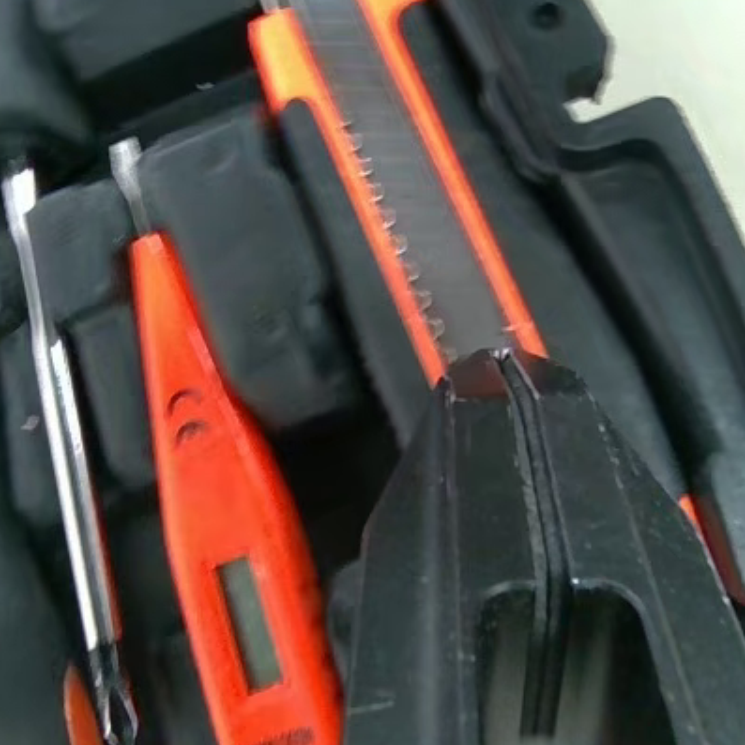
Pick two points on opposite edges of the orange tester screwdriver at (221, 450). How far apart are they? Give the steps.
Physical span ≈ 1.5 cm
Edges: (157, 466), (263, 440)
Span in pixels = √((263 − 157)² + (466 − 440)²) = 109 px
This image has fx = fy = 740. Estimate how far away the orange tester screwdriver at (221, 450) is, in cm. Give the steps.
Distance from the camera = focal length × physical span / span in pixels = 740 × 1.5 / 109 = 10.2 cm
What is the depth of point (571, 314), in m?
0.101
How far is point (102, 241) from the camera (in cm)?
11.2
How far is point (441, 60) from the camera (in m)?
0.112
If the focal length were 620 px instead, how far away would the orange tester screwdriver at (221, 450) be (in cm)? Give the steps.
Distance from the camera = focal length × physical span / span in pixels = 620 × 1.5 / 109 = 8.5 cm
